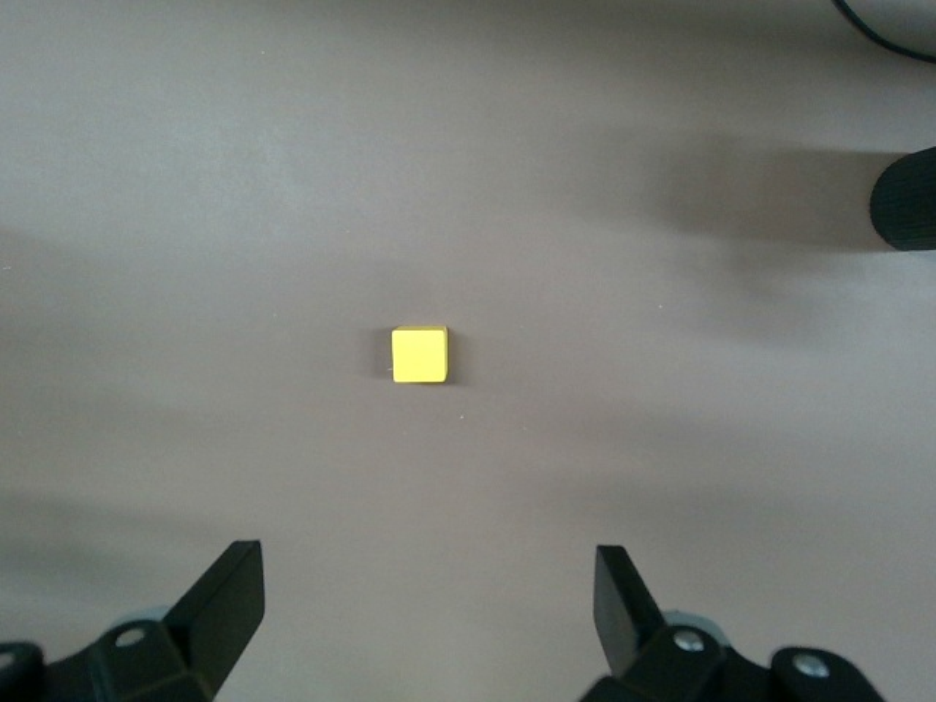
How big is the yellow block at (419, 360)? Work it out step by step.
Real size ≈ 5.2 cm
Edge pixels: (419, 326), (419, 382)
Size in the image = 382 - 326 = 56 px
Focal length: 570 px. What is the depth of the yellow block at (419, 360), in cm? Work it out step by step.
Distance = focal length × real size / size in the image = 570 × 5.2 / 56 = 52.9 cm
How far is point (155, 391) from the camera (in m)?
0.595
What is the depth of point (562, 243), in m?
0.568
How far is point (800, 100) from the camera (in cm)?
54.6
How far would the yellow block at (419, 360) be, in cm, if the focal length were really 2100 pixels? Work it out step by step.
Distance = focal length × real size / size in the image = 2100 × 5.2 / 56 = 195.0 cm
